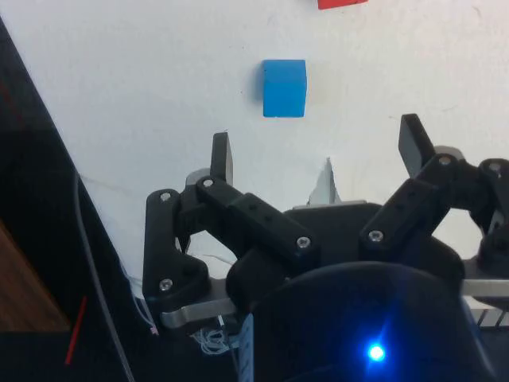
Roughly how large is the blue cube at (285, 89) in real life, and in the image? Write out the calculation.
True span ≈ 6.7 cm
Opposite edges: (285, 60), (285, 116)
Span in pixels = 116 − 60 = 56 px
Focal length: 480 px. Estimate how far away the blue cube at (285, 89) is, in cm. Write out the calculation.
Depth = focal length × true span / span in pixels = 480 × 6.7 / 56 = 57.4 cm
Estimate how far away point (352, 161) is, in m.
0.70
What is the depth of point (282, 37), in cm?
56.4
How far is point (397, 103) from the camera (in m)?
0.63
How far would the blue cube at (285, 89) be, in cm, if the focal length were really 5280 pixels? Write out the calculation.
Depth = focal length × true span / span in pixels = 5280 × 6.7 / 56 = 631.7 cm
